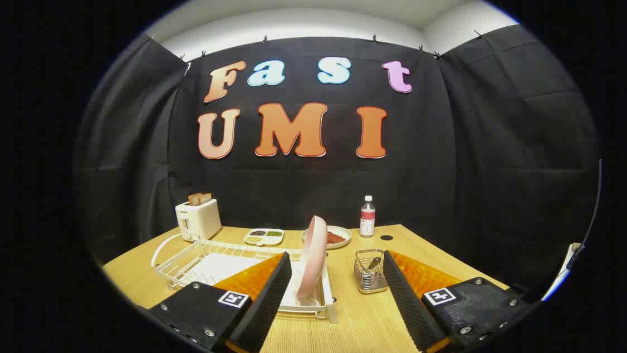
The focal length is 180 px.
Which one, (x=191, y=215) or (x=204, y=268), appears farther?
(x=191, y=215)

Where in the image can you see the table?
(358, 328)

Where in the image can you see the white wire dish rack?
(207,261)

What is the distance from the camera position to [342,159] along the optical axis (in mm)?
878

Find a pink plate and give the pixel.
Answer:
[313, 257]

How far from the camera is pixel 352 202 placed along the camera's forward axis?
878mm

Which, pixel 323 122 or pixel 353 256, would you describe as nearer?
pixel 353 256

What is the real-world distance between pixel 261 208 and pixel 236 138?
44.1 centimetres

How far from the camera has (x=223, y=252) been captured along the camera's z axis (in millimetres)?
517

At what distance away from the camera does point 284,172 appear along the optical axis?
89.0 centimetres

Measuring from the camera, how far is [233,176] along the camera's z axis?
2.965ft

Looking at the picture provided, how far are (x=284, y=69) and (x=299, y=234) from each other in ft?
3.341

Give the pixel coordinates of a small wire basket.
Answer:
[370, 276]

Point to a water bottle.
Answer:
(367,215)

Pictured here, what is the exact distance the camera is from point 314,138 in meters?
0.880

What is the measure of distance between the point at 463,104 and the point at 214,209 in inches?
57.74

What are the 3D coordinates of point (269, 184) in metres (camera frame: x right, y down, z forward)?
(-0.223, 0.042, 0.895)

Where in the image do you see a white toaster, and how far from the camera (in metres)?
(198,217), 0.571 metres

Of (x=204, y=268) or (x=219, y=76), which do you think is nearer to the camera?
(x=204, y=268)

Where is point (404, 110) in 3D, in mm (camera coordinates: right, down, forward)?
(494, -428, 861)

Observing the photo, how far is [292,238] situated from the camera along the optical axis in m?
0.714

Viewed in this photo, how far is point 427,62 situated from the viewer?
82.0 cm

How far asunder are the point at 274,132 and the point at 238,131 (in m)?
0.210
